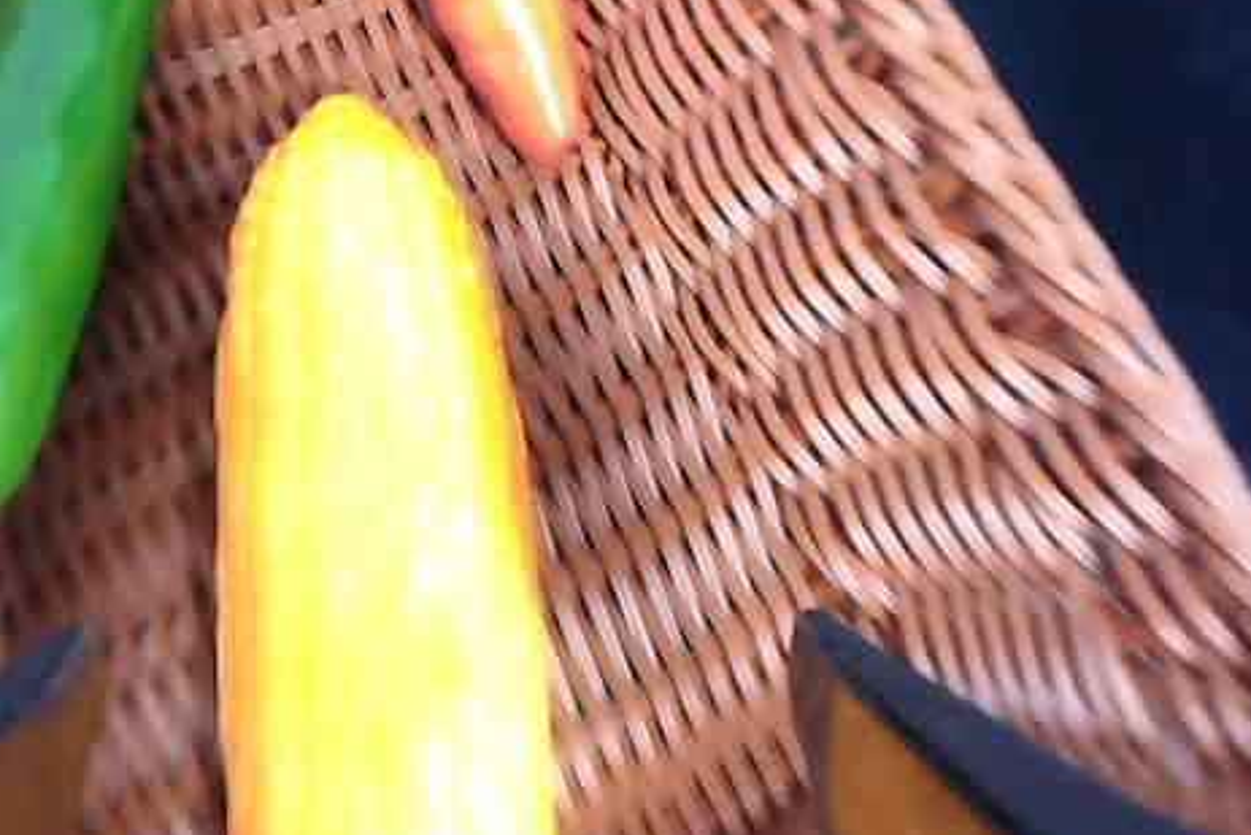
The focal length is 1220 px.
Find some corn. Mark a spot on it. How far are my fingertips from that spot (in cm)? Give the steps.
Where the fingertips would meet: at (460, 650), depth ≈ 12.3 cm
Corn: at (379, 601), depth ≈ 16.2 cm
Ahead = object depth - fingertip depth = 16.2 - 12.3 = 3.9 cm
Right of the fingertips ≈ -1.0 cm
Down from the fingertips ≈ 0.3 cm
Distance = sqrt(ahead^2 + right^2 + down^2) = sqrt(3.9^2 + (-1.0)^2 + 0.3^2) = 4.0 cm
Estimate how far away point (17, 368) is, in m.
0.183
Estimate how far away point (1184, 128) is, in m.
0.246
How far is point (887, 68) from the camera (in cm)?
18.1
